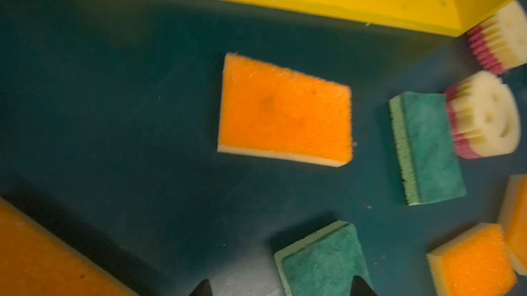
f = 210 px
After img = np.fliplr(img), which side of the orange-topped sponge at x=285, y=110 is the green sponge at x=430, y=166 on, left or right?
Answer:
Left
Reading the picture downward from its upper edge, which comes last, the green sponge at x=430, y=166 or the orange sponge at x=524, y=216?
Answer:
The orange sponge
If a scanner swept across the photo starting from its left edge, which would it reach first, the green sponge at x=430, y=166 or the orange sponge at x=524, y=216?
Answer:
The green sponge
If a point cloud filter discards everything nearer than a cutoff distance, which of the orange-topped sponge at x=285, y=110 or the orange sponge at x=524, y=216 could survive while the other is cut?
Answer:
The orange sponge
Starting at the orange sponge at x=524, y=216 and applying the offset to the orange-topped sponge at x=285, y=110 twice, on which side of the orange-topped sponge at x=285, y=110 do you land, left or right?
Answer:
Left
